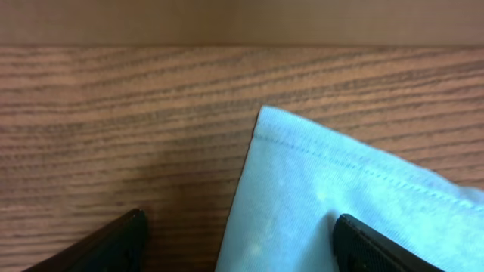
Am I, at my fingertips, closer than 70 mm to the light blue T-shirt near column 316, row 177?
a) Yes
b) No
a
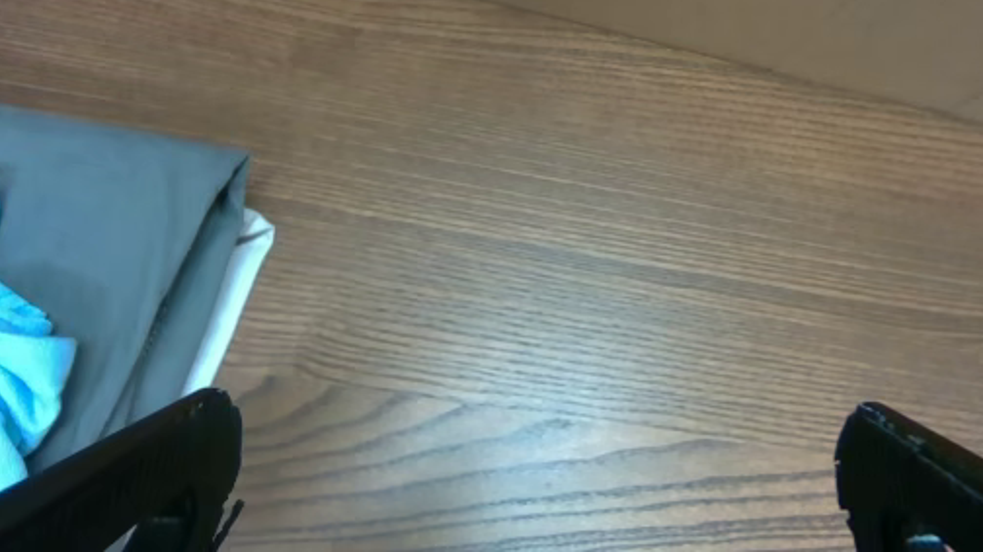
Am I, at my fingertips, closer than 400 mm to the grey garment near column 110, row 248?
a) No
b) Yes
b
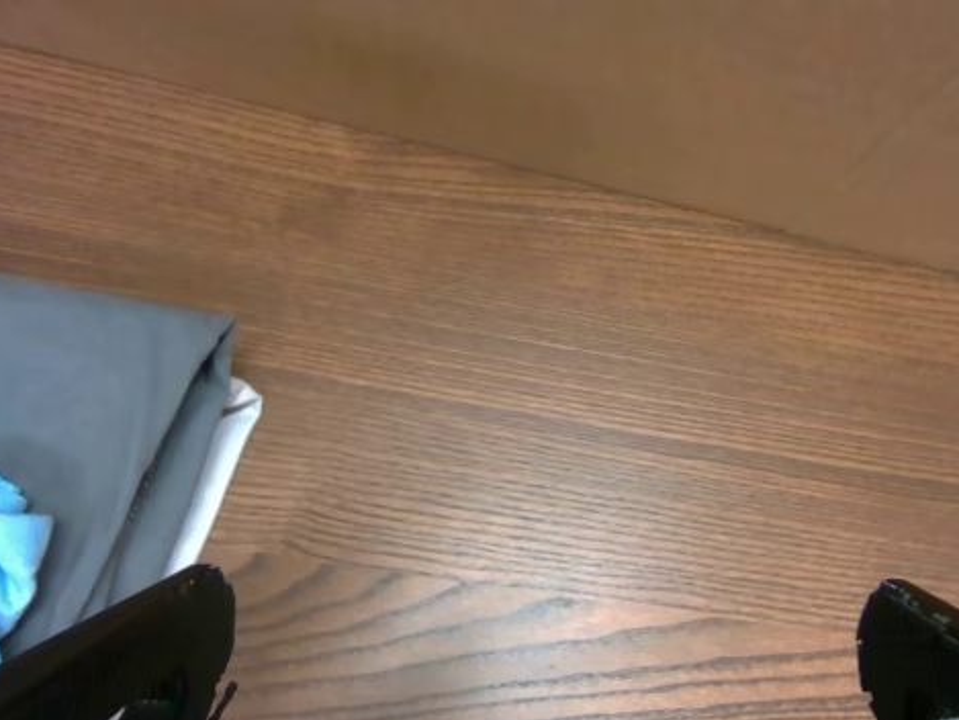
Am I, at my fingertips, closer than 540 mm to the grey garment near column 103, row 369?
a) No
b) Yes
b
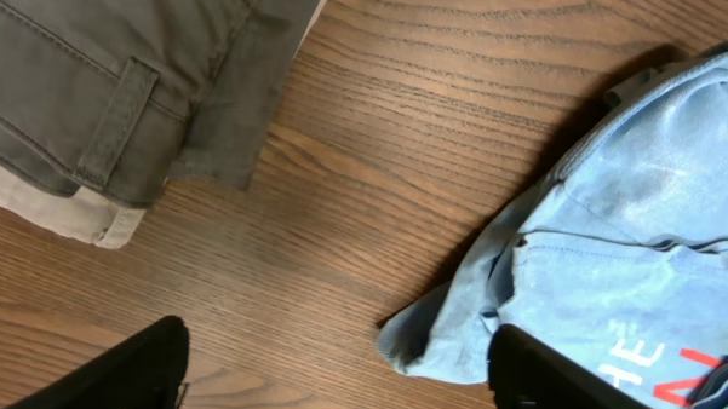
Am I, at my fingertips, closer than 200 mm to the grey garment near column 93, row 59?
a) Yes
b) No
a
